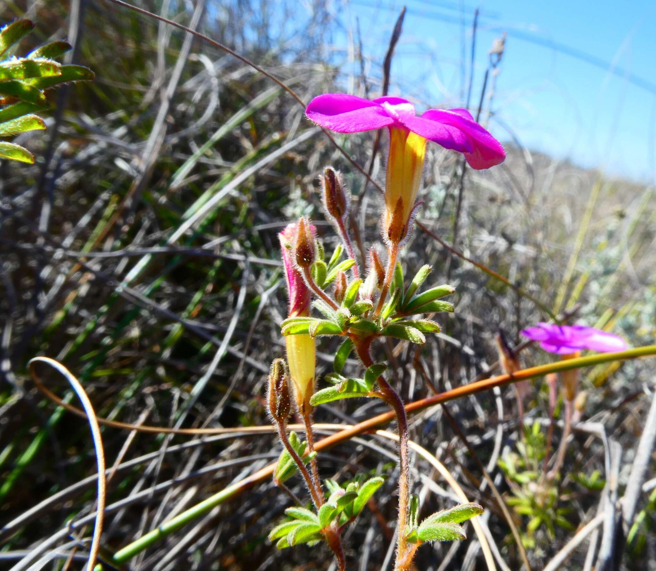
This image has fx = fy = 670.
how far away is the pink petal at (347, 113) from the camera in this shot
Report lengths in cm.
Approx. 11 cm.
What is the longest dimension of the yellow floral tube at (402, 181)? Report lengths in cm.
Approx. 2 cm.
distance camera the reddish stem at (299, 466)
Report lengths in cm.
Approx. 11 cm.
